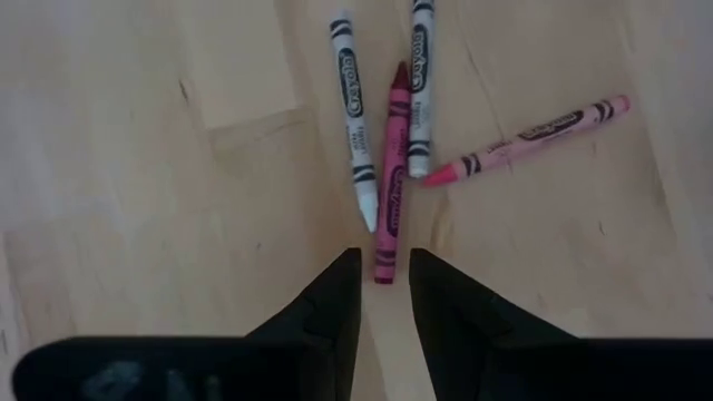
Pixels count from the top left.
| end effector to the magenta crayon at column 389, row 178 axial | 4.6 cm |
